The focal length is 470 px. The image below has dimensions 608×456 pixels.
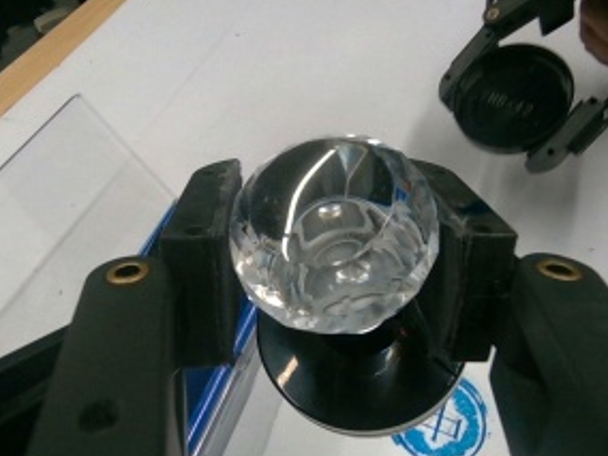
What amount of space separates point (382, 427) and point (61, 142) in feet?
0.69

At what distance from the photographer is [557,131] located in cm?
21.1

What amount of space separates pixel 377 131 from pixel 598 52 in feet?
0.44

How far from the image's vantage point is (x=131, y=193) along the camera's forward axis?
0.941ft

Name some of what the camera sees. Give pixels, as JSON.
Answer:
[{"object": "stamp", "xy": [335, 238]}]

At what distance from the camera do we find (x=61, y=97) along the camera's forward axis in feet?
1.34

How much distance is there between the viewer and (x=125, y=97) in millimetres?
396

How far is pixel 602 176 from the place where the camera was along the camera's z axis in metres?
0.28

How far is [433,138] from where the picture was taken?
1.033ft

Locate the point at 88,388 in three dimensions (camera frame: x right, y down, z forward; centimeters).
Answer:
(-2.6, 1.9, 5.5)

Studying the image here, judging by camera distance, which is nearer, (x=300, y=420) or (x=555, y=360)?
(x=555, y=360)

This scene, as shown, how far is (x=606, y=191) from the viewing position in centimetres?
26.9

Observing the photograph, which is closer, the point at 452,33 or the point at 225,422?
the point at 225,422

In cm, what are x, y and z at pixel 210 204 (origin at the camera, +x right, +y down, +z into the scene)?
(-1.8, -0.5, 9.1)

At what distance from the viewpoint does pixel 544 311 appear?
0.07 metres

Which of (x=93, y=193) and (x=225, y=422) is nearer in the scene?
(x=225, y=422)

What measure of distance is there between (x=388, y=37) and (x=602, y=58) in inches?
7.21

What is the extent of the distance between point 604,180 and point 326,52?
233mm
